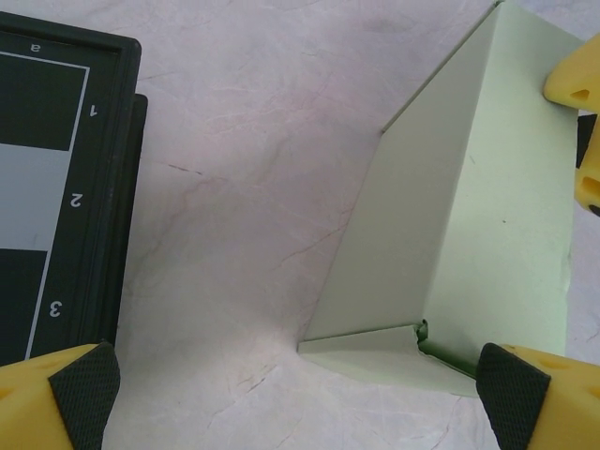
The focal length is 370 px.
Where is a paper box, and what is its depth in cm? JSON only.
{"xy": [457, 239], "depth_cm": 10.5}
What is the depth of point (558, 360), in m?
0.078
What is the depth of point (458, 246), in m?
0.104
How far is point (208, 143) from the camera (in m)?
0.204
